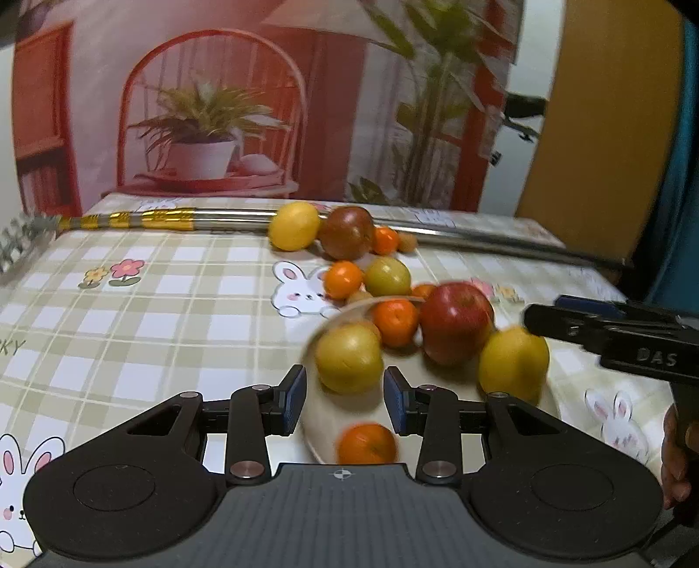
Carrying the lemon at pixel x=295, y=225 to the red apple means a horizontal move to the right in the frame.
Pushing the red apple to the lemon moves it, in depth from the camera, farther
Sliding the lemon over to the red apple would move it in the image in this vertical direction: down.
